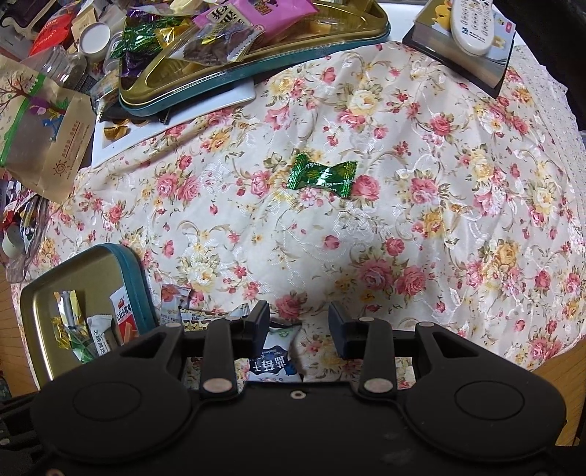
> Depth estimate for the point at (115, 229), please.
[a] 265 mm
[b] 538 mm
a
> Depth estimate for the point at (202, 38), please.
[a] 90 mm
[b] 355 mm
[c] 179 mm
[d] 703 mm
c
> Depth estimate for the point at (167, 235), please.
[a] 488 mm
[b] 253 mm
b
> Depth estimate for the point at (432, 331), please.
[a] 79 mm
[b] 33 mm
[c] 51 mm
a
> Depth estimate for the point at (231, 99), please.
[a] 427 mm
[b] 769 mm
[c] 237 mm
c
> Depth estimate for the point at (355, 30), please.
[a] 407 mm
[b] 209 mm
b
